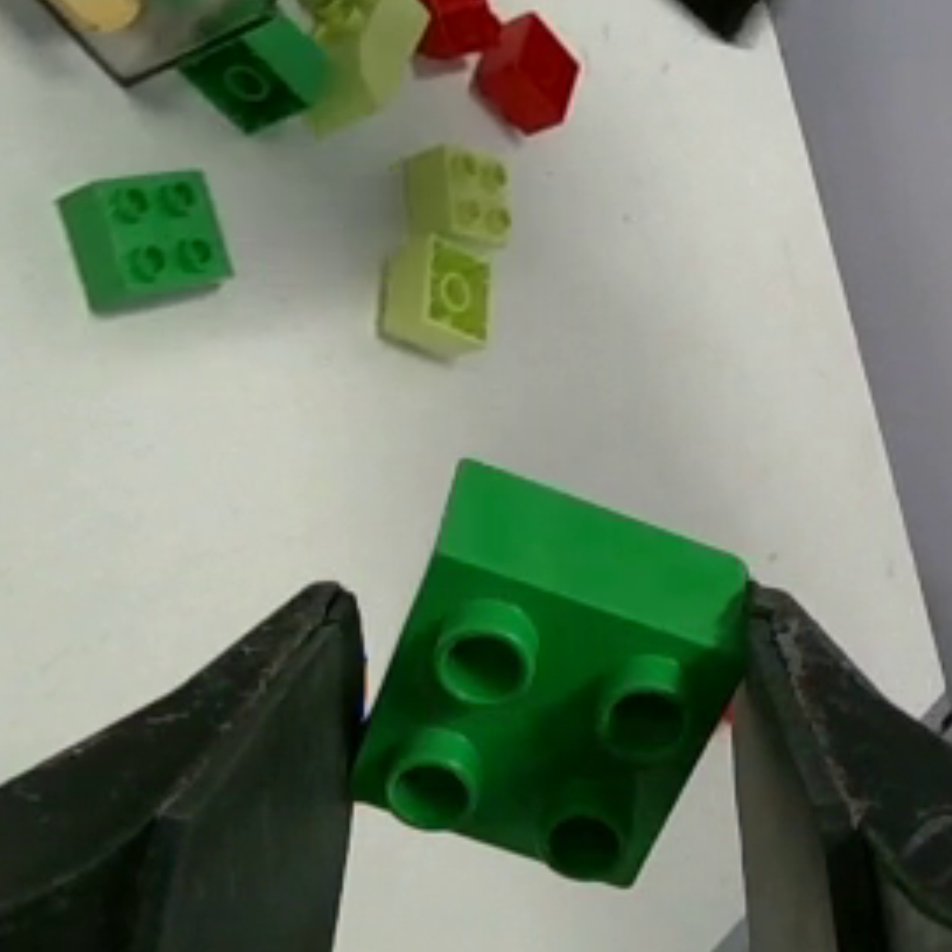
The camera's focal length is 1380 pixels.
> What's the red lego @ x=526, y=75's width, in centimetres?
3.7 cm
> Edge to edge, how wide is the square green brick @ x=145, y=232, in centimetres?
4.1 cm
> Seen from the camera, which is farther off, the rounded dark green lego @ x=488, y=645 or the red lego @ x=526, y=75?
The red lego
